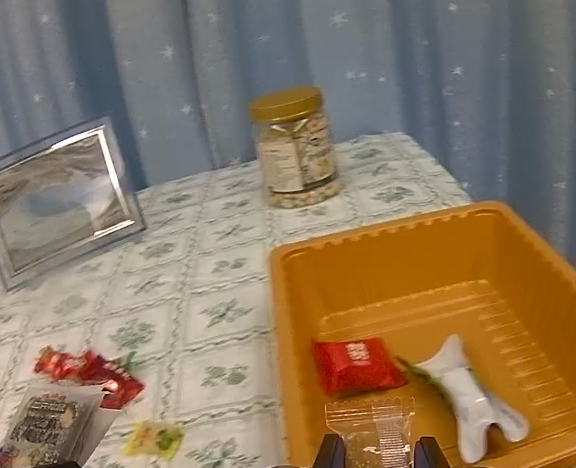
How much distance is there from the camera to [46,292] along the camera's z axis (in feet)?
2.02

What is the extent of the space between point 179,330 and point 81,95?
2.001 feet

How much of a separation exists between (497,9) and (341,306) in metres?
0.73

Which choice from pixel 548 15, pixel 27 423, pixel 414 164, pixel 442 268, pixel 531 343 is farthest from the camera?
pixel 548 15

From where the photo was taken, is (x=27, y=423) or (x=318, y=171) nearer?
(x=27, y=423)

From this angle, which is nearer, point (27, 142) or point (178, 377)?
point (178, 377)

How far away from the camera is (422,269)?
438 millimetres

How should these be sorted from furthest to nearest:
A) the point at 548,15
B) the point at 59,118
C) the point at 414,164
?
1. the point at 59,118
2. the point at 548,15
3. the point at 414,164

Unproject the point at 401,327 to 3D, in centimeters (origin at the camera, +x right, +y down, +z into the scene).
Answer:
(9.3, 7.6, 40.8)

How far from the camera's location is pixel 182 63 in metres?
0.82

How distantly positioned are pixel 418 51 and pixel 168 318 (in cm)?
67.9

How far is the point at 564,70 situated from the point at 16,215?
0.91 metres

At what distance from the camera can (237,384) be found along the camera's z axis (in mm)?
393

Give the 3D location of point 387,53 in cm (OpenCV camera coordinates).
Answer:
(15.6, -31.2, 82.6)

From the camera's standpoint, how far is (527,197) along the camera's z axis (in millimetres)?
986

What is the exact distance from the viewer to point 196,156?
883 mm

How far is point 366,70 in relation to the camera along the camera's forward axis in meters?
0.85

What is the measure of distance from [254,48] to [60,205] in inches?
17.30

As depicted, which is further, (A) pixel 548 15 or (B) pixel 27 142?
(B) pixel 27 142

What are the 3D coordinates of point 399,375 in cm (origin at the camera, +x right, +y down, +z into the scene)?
(8.0, 10.1, 35.3)

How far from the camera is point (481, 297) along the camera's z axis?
41.9cm

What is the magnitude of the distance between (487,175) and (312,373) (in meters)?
0.82

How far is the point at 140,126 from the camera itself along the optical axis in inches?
33.43
